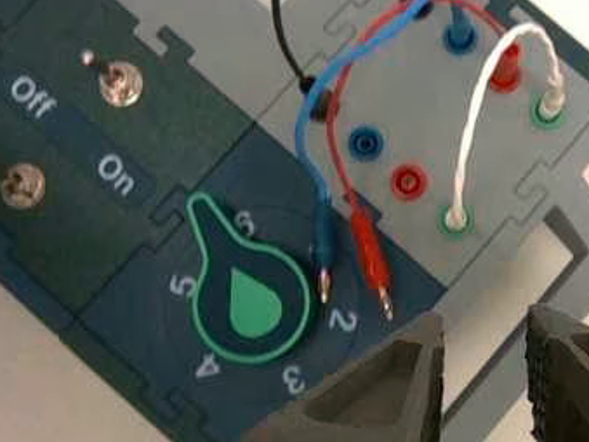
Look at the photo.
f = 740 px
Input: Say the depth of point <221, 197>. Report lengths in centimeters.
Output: 30 centimeters
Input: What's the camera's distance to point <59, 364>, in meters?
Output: 0.39 meters
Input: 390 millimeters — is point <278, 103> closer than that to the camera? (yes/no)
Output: yes
